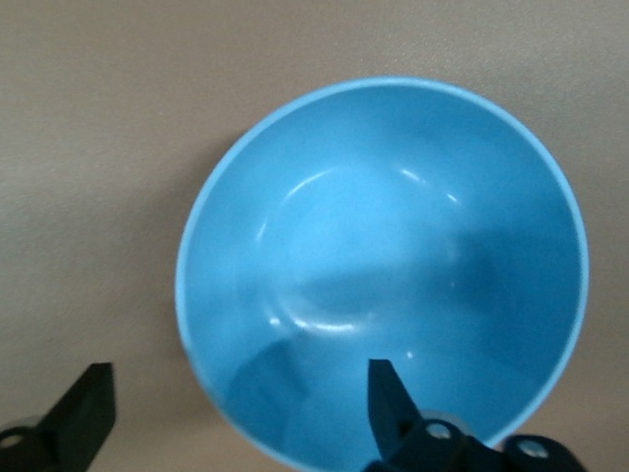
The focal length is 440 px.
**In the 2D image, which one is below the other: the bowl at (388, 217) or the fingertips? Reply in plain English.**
The fingertips appear below the bowl at (388, 217) in the 2D image.

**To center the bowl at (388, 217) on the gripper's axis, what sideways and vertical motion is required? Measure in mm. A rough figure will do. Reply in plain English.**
It's 60 millimetres to the right and 55 millimetres up.

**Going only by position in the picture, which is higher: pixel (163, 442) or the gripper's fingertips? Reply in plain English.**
In the picture, the gripper's fingertips appear higher than pixel (163, 442).

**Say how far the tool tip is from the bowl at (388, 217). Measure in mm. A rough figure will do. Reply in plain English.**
I estimate 85 millimetres.

